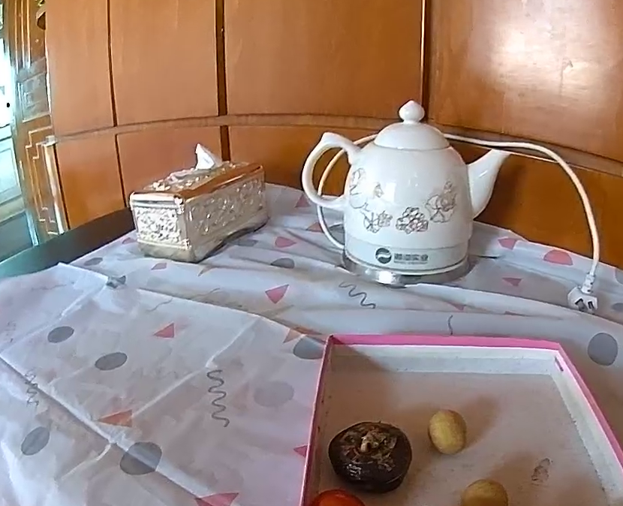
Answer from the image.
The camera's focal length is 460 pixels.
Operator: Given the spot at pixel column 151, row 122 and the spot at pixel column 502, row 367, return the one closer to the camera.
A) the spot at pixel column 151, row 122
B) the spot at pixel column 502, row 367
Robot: B
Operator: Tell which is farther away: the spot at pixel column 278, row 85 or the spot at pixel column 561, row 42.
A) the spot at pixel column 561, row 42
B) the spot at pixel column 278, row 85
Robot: B
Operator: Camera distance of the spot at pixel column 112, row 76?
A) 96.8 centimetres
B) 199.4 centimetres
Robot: A
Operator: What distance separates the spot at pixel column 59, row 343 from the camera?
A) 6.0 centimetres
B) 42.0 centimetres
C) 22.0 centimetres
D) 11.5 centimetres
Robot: B
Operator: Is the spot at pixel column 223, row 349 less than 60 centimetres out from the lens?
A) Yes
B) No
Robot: A
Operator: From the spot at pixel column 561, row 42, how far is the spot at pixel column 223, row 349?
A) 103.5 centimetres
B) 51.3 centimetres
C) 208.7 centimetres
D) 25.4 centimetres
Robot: B
